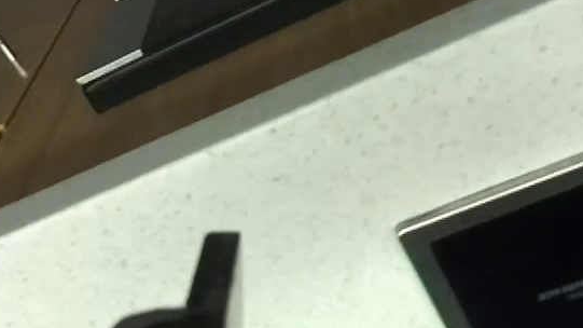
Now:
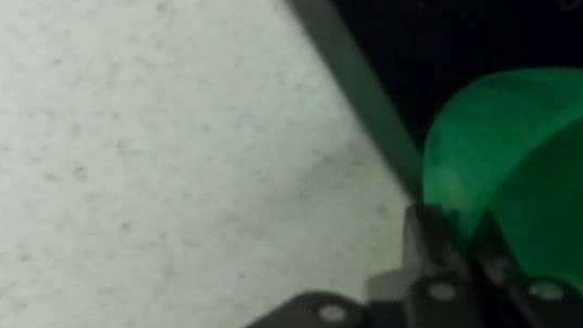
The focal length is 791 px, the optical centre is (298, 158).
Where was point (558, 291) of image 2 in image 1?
on the gripper
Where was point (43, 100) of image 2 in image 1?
[264, 318]
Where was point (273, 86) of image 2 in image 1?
[405, 326]
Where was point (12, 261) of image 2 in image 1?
out of view
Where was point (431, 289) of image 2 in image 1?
on the gripper
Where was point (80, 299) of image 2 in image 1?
out of view
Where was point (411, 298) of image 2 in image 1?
on the gripper
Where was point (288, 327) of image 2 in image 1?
on the gripper
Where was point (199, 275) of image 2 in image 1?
out of view
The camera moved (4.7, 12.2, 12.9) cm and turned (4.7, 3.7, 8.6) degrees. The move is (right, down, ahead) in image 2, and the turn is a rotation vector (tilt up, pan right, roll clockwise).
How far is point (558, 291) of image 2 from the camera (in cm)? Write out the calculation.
In image 1: it moves with the camera, so can't triangulate
Estimated depth ≈ 12.8 cm
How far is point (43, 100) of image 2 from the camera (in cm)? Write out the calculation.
In image 1: (264, 318)
Lens distortion: small
Without the rotation = (264, 318) rotated by (-4.7, -3.7, -8.6) degrees = (241, 395)
Shift in y = 395 - 100 = 295 px
Pixels from centre = 395 - 158 = 237 px
Depth = (focal length * move down - pixels from centre * move ahead) / shift = (791 * 12.2 - 237 * 12.9) / 295 = (9650.2 - 3057.3) / 295 = 6592.9 / 295 = 22.3 cm
